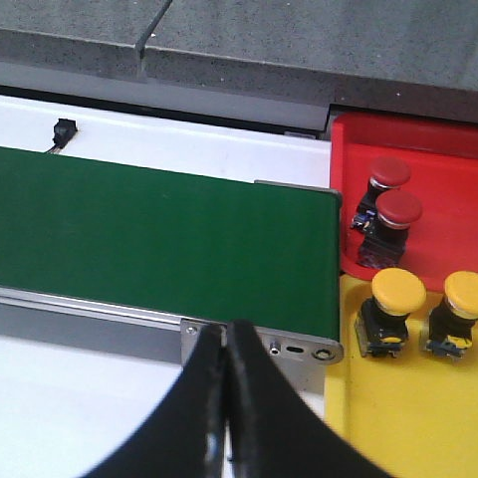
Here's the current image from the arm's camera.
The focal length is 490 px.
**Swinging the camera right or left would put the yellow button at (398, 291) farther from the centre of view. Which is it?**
left

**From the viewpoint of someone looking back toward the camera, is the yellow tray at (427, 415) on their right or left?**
left

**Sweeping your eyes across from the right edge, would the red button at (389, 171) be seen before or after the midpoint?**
before

